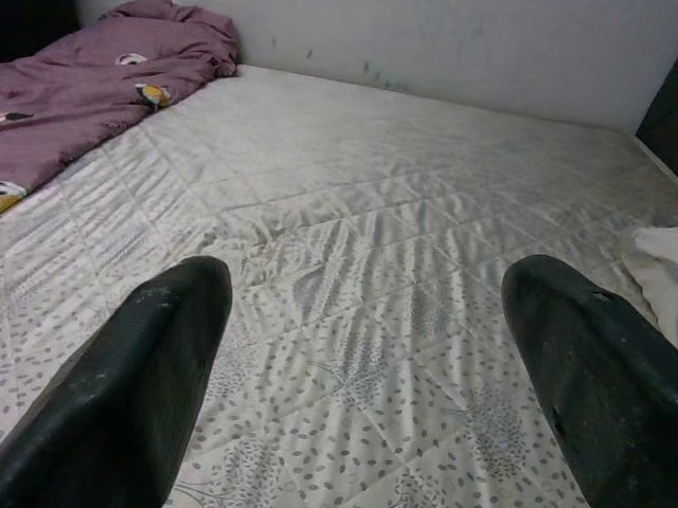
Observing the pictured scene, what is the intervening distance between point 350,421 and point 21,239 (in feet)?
1.73

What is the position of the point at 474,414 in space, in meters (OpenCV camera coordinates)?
(0.144, 0.173, 0.465)

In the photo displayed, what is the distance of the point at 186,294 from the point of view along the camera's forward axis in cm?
7.7

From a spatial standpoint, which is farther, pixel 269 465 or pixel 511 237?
pixel 511 237

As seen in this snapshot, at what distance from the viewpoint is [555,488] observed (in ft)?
1.35

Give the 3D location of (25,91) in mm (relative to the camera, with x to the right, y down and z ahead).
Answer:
(-679, -353, 935)

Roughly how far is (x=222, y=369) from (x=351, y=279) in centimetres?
22.2

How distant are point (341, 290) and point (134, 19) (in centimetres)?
117.9

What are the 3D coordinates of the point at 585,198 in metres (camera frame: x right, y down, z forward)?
(0.520, -0.119, 0.915)

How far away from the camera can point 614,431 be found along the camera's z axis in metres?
0.07

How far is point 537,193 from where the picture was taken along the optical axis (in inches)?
35.70

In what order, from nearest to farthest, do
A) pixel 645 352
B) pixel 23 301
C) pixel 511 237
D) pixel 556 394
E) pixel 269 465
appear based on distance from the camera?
pixel 645 352
pixel 556 394
pixel 269 465
pixel 23 301
pixel 511 237

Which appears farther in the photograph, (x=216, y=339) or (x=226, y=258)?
(x=226, y=258)

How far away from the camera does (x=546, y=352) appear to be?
85 millimetres

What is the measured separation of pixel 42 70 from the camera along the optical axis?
41.23 inches

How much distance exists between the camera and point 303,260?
2.092ft

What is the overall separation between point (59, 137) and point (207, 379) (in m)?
0.91

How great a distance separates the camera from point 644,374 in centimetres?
6.0

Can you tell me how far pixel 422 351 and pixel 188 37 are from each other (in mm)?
1166

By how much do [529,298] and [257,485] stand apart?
0.37 m

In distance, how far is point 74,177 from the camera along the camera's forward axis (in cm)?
75.1

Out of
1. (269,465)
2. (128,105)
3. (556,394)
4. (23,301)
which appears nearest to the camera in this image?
(556,394)

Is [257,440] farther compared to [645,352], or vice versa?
[257,440]
